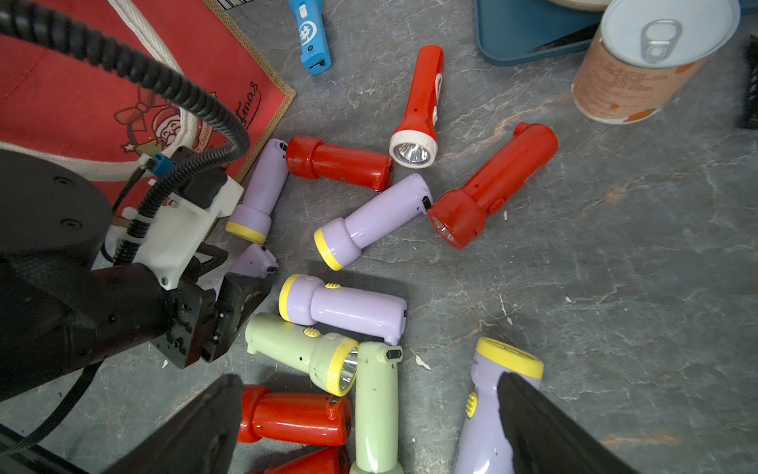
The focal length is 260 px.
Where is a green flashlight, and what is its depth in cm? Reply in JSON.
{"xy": [374, 407], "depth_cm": 21.6}
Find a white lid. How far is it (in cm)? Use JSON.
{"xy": [640, 61], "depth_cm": 18.9}
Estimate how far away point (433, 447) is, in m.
0.23
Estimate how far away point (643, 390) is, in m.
0.19
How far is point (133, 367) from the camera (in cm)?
35.9
